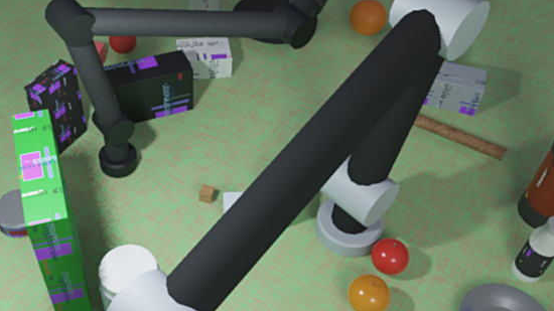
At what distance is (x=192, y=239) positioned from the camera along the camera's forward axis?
1129 millimetres

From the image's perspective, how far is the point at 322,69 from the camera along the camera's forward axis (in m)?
1.45

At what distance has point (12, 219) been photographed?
3.538ft

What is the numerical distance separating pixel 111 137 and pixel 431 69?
53.5 cm

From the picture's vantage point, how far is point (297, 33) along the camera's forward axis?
1.06m

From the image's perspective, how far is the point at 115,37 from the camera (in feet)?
4.57

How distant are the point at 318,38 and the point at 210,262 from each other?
90.7cm

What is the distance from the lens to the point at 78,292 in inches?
36.24

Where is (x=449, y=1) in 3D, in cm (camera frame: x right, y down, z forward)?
(21.4, -19.2, 85.2)

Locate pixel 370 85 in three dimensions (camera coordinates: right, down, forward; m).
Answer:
(0.111, -0.085, 0.811)

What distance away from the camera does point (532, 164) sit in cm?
131.4

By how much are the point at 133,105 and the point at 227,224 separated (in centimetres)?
59.4

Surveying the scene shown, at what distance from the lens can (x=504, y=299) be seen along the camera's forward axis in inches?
43.19

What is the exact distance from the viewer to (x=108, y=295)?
899 mm

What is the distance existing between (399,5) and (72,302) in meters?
0.61

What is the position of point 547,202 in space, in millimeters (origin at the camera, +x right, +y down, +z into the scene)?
(453, 80, 1160)

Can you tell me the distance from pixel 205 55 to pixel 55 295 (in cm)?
63.4
